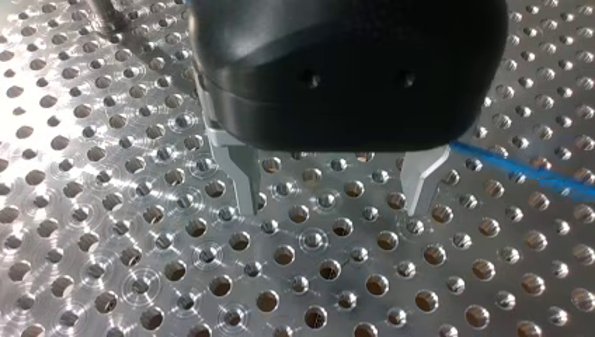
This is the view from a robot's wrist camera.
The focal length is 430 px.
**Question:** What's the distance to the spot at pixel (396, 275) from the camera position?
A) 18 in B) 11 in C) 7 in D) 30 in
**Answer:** C)

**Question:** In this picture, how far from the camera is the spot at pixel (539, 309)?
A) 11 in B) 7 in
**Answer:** B)

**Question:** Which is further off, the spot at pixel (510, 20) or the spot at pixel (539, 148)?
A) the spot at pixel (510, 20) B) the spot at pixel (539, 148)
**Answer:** A)

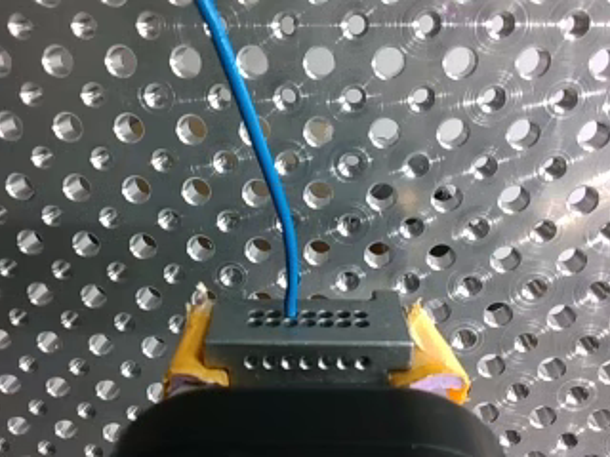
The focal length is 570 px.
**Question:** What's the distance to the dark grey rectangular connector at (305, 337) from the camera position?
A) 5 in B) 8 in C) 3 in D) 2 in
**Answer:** A)

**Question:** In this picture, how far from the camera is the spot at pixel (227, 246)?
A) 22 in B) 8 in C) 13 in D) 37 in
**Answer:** B)

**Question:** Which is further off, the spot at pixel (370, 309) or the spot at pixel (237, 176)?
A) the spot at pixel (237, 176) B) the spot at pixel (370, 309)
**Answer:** A)

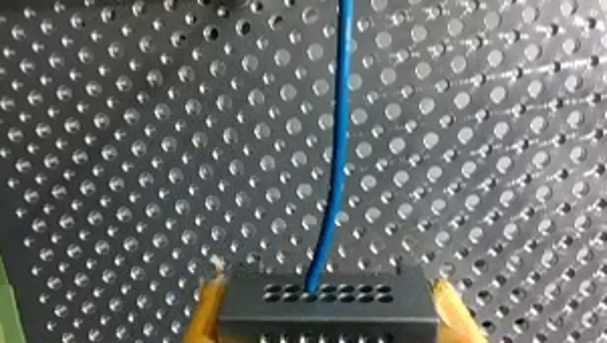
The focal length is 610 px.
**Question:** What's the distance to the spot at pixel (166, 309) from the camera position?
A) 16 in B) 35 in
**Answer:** A)

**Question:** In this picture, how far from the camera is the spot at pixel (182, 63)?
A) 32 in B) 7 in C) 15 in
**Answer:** C)

